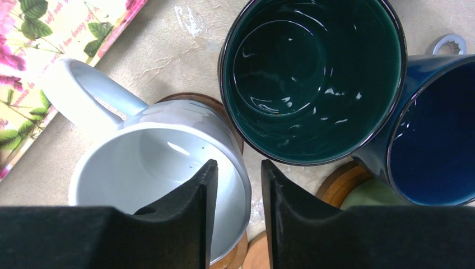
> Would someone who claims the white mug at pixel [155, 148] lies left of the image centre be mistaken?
No.
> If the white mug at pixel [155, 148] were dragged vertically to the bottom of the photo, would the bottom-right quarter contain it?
No.
